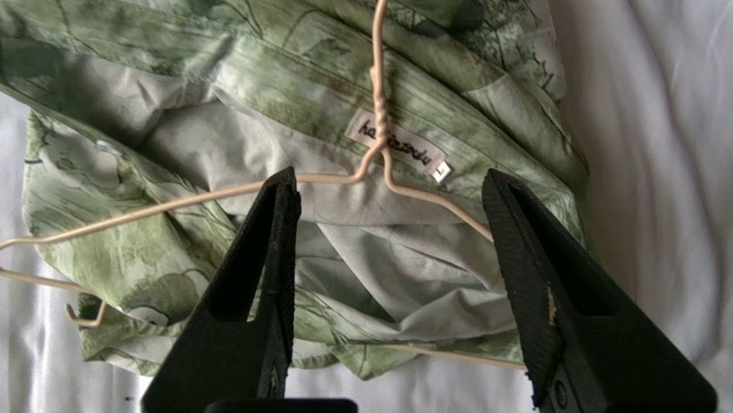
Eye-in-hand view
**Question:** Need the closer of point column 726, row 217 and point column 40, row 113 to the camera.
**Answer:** point column 40, row 113

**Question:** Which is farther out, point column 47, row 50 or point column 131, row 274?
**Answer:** point column 131, row 274

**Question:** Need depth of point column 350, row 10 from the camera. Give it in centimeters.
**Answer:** 20.0

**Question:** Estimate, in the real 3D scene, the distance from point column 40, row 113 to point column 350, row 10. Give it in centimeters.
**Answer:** 16.0

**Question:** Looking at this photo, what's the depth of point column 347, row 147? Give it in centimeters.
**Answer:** 21.9

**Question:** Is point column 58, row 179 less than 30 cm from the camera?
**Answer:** Yes

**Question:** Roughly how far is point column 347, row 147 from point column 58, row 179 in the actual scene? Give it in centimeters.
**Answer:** 14.7

